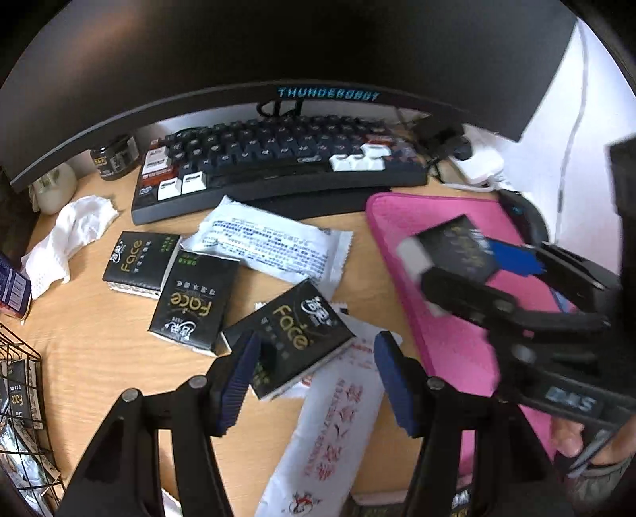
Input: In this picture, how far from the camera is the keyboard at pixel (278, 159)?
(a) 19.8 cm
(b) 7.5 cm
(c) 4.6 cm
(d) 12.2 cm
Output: a
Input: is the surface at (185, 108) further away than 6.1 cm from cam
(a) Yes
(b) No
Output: a
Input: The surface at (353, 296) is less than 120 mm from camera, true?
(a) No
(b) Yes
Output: a
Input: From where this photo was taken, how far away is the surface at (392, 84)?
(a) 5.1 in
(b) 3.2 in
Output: a
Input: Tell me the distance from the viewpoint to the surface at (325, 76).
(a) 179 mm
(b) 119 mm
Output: b
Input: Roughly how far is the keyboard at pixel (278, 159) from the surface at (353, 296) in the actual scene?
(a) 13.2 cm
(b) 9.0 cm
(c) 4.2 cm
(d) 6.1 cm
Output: a
